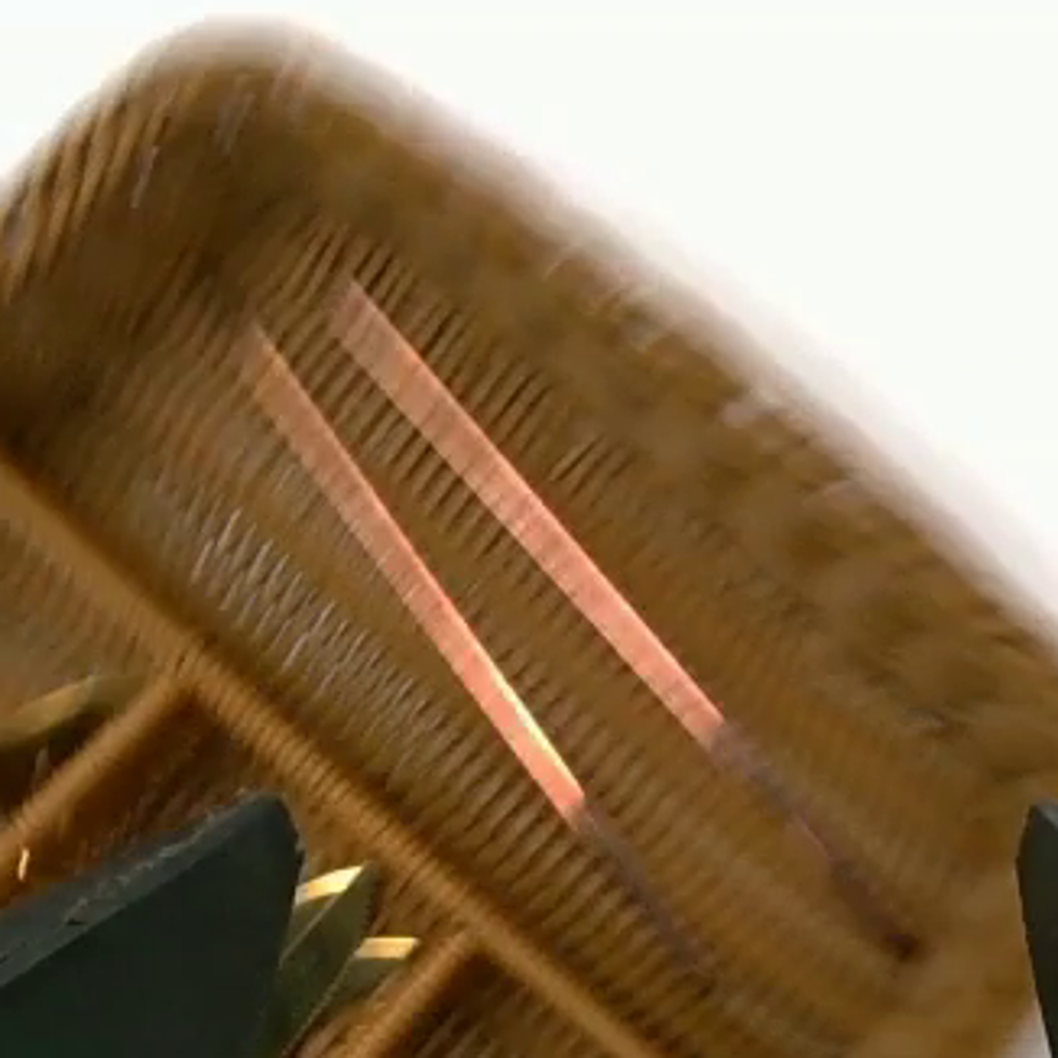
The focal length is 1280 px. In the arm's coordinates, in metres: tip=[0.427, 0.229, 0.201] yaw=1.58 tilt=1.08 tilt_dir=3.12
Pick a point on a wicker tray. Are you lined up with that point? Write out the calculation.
Wicker tray: pixel (56, 462)
Going straight down, the gripper lands at: (649, 883)
Error right in the image ~ -0.155 m
Error up in the image ~ 0.106 m
Image right, in the arm's axes = (cos(yaw), sin(yaw)) = (cos(1.58), sin(1.58)) = (-0.009, 1.000)
Image up, in the arm's axes = (-sin(yaw), cos(yaw)) = (-1.000, -0.009)
Move = error right * image right + error up * image up = -0.155 * (-0.009, 1.000) + 0.106 * (-1.000, -0.009) = (-0.105, -0.156) m
Target = tip + move = (0.427, 0.229) + (-0.105, -0.156) = (0.322, 0.073) m
Length of the move = sqrt((-0.105)**2 + (-0.156)**2) = 0.188 m
Lined up (within 0.02 m)? 0.188 >= 0.02, so no
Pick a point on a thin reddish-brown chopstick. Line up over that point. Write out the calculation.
Thin reddish-brown chopstick: pixel (365, 326)
Going straight down, the gripper lands at: (649, 883)
Error right in the image ~ -0.077 m
Error up in the image ~ 0.145 m
Image right, in the arm's axes = (cos(yaw), sin(yaw)) = (cos(1.58), sin(1.58)) = (-0.009, 1.000)
Image up, in the arm's axes = (-sin(yaw), cos(yaw)) = (-1.000, -0.009)
Move = error right * image right + error up * image up = -0.077 * (-0.009, 1.000) + 0.145 * (-1.000, -0.009) = (-0.144, -0.078) m
Target = tip + move = (0.427, 0.229) + (-0.144, -0.078) = (0.283, 0.151) m
Length of the move = sqrt((-0.144)**2 + (-0.078)**2) = 0.164 m
Lined up before the move (within 0.02 m)? 0.164 >= 0.02, so no
